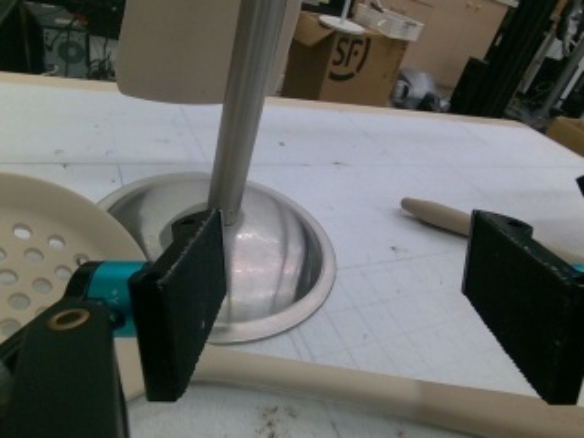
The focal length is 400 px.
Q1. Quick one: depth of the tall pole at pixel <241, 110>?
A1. approximately 7.4 in

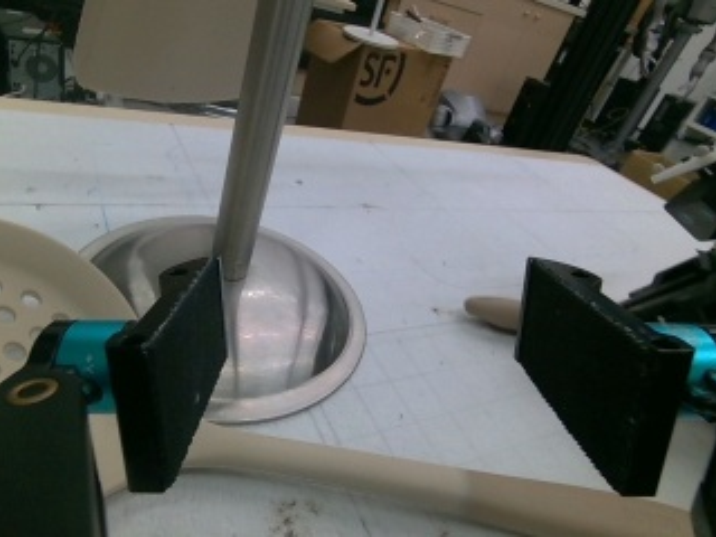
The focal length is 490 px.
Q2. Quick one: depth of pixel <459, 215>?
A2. approximately 16.2 in

